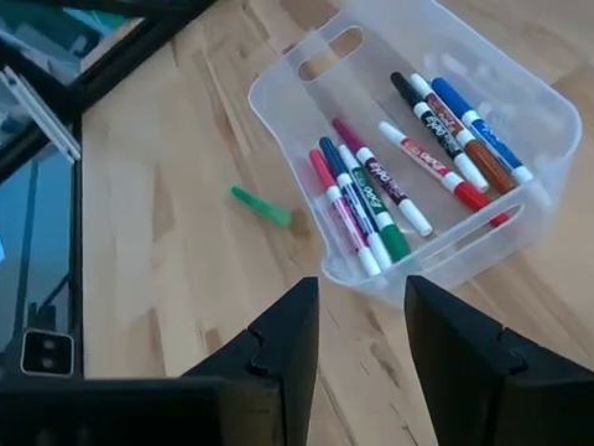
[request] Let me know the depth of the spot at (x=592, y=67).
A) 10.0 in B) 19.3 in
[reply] A) 10.0 in
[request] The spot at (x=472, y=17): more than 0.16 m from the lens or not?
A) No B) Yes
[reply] B) Yes
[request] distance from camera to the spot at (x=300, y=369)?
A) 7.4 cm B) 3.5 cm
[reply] A) 7.4 cm
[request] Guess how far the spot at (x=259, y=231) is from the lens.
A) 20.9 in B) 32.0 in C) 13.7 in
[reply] C) 13.7 in
